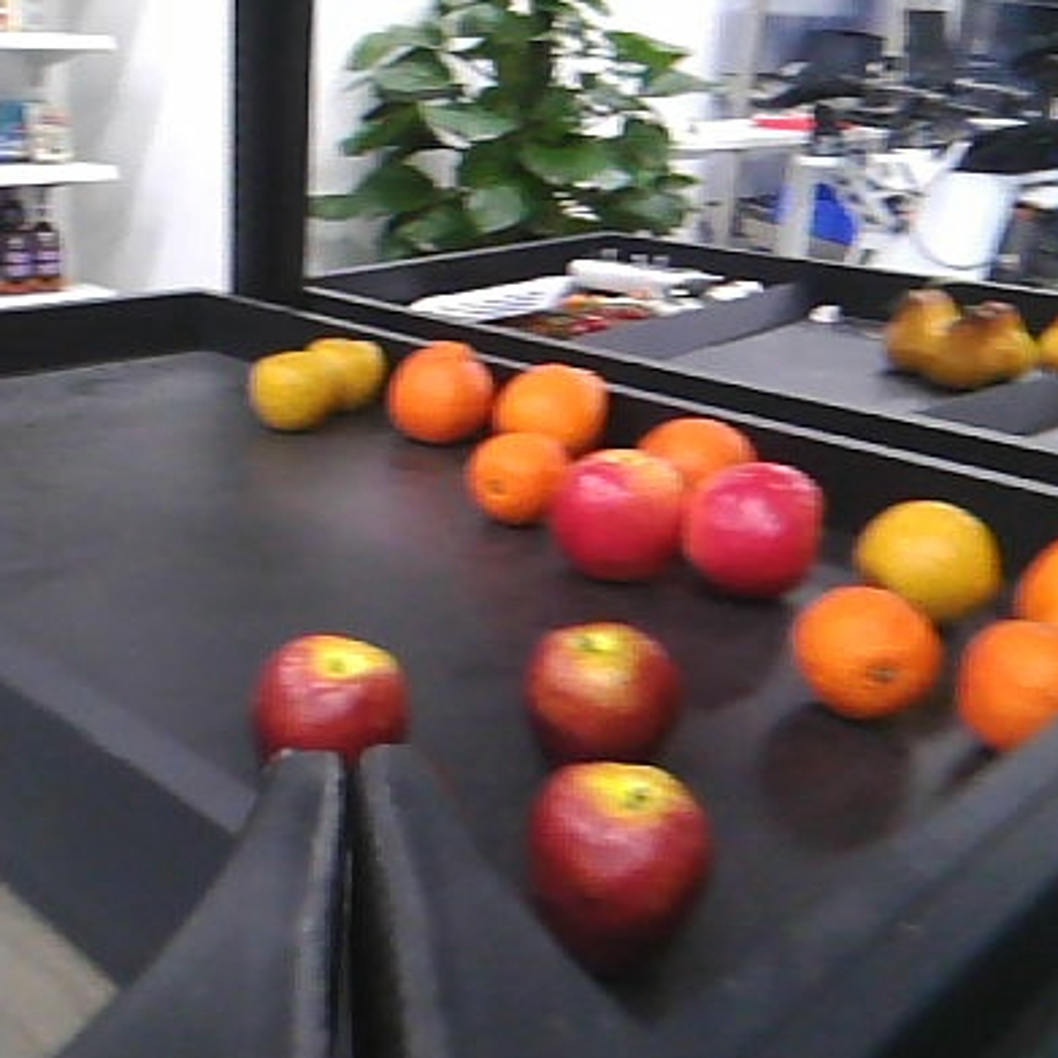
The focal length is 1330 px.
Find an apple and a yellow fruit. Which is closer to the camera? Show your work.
Apple: at (621, 840), depth ≈ 50.3 cm
Yellow fruit: at (926, 550), depth ≈ 84.0 cm
Compare the depths: 50.3 < 84.0
Closer to the camera: apple
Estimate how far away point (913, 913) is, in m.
0.467
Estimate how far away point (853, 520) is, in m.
1.051
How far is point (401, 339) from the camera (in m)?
1.380
